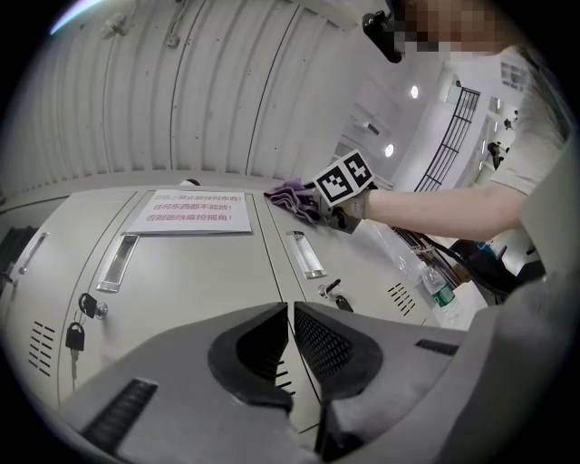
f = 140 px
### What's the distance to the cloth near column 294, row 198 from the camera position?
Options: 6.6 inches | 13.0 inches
13.0 inches

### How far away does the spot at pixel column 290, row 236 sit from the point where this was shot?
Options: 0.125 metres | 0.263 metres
0.263 metres

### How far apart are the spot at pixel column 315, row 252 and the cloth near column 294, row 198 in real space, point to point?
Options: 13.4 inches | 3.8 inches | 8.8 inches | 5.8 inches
5.8 inches

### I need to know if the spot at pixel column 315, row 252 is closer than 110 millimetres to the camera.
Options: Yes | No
No

